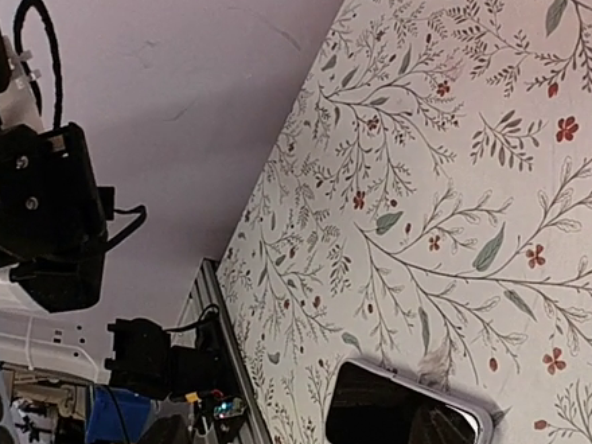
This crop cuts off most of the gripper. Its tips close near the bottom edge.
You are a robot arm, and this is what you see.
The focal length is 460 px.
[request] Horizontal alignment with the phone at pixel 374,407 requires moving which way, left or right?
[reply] From what I can see, right.
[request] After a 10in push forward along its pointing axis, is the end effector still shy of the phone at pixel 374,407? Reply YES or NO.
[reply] NO
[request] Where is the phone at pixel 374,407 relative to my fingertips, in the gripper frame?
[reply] It's 2.3in right, 6.8in down and 5.9in forward.
